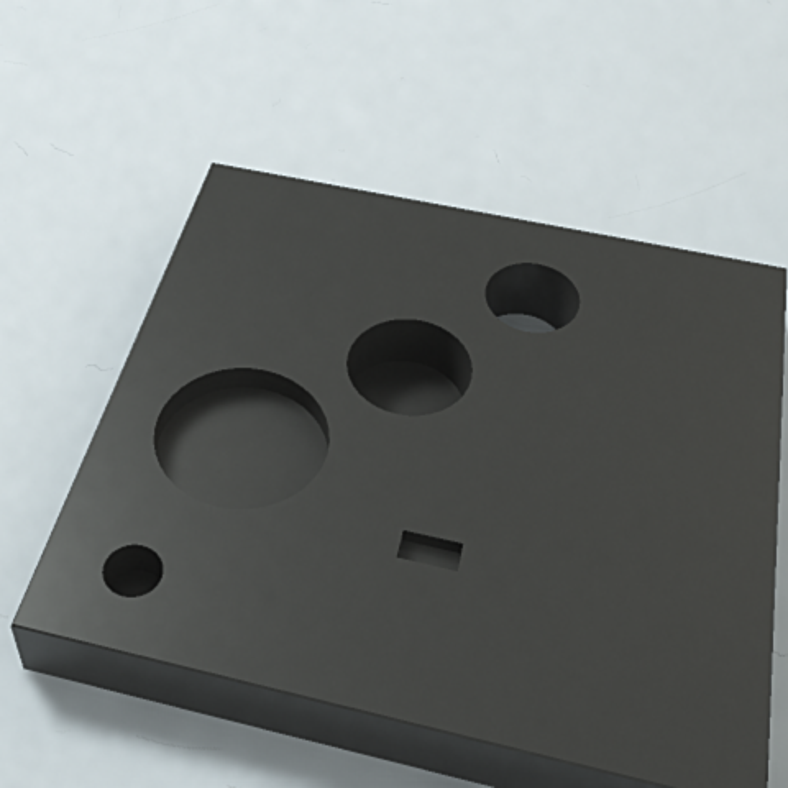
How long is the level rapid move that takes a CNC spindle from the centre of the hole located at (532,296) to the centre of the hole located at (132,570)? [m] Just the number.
0.13
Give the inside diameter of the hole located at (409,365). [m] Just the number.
0.03
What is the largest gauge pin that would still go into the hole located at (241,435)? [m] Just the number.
0.04
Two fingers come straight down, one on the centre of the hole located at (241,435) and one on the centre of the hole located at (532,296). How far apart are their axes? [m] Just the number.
0.09
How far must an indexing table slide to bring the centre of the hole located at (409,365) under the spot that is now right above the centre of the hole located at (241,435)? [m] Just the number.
0.05
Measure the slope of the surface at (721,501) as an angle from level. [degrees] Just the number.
0
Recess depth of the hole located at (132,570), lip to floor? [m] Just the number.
0.01
